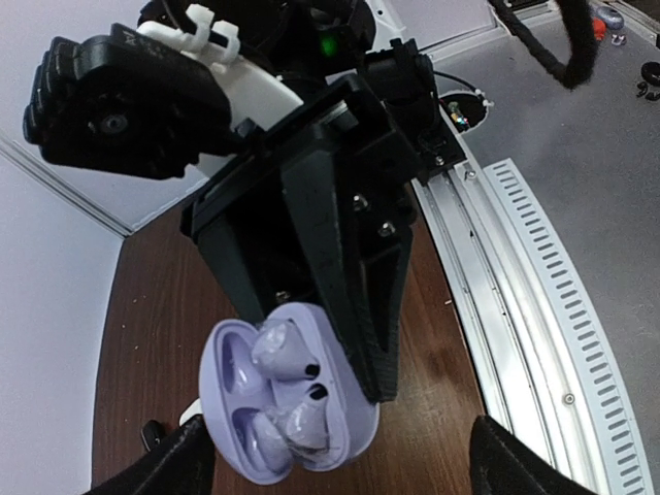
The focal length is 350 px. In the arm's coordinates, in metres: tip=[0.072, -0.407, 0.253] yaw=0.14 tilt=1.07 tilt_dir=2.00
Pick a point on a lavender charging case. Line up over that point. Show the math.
Lavender charging case: at (234, 391)
Where the gripper would land: (342, 438)
Error right in the image ≈ -0.020 m
Error up in the image ≈ 0.011 m
Image right, in the arm's axes = (cos(yaw), sin(yaw)) = (cos(0.14), sin(0.14)) = (0.990, 0.140)
Image up, in the arm's axes = (-sin(yaw), cos(yaw)) = (-0.140, 0.990)
Move = error right × image right + error up × image up = -0.020 × (0.990, 0.140) + 0.011 × (-0.140, 0.990) = (-0.021, 0.008) m
Goal = tip + move = (0.072, -0.407) + (-0.021, 0.008) = (0.051, -0.399) m
Distance to move = √((-0.021)² + 0.008²) = 0.022 m
Lined up before moving (within 0.02 m)? 0.022 ≥ 0.02, so no
